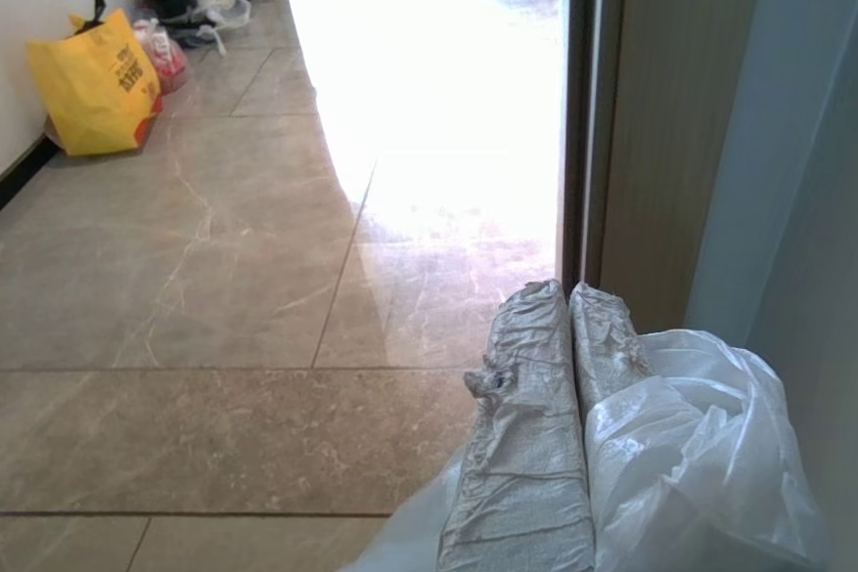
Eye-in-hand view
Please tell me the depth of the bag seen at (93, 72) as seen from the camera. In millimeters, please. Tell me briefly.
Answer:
The distance between the lens and the bag seen at (93, 72) is 1356 mm.
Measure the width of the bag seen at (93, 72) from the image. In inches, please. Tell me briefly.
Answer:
Side to side, the width of the bag seen at (93, 72) is about 10.1 in.
